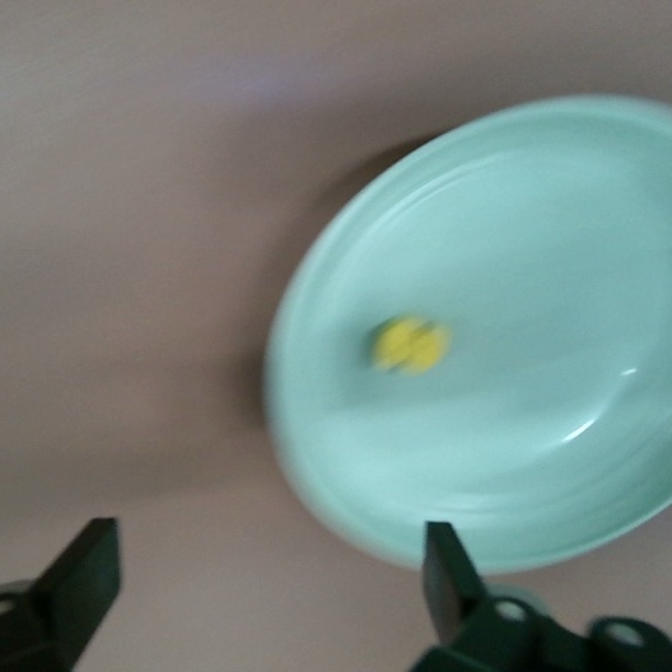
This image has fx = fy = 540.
<question>teleop check: sideways distance from claw to the green plate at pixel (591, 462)?</question>
<answer>Estimate: 14.2 cm to the right.</answer>
<question>What's the remaining forward stroke to the green plate?</question>
<answer>8.7 cm ahead.</answer>
